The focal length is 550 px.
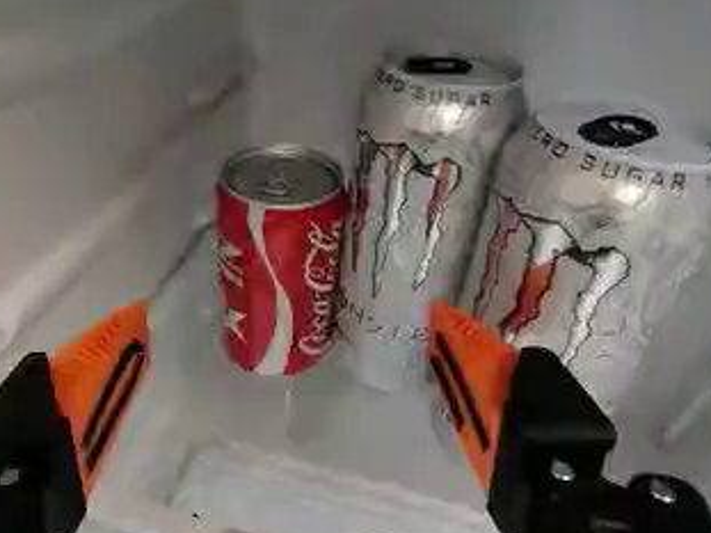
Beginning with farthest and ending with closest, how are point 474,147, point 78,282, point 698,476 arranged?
point 698,476 > point 78,282 > point 474,147

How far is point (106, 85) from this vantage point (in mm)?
212

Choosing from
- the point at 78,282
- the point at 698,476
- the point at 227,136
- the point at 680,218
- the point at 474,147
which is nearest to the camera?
the point at 680,218

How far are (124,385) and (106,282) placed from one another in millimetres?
99

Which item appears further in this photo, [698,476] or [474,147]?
[698,476]

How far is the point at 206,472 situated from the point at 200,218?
192 millimetres

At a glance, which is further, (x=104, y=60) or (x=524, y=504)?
(x=104, y=60)

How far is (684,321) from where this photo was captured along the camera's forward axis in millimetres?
424

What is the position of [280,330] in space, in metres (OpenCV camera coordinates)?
(-0.035, 0.029, 0.248)

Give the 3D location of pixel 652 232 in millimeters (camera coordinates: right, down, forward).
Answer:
(83, -10, 165)

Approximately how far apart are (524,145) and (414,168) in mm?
39

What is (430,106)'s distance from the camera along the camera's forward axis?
0.190 metres

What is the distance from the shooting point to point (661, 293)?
0.182m

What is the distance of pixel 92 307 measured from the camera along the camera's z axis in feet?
0.784

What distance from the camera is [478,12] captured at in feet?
1.071

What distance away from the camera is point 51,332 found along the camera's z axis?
213 millimetres

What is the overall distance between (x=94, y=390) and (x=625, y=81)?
0.334m

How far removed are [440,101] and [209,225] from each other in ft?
0.670

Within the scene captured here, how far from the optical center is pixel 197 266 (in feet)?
1.113

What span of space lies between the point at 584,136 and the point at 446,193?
0.161 feet

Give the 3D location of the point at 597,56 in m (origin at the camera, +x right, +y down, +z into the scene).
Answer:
(0.142, -0.125, 0.331)

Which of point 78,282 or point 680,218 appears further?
point 78,282

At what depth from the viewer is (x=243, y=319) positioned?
0.814 feet
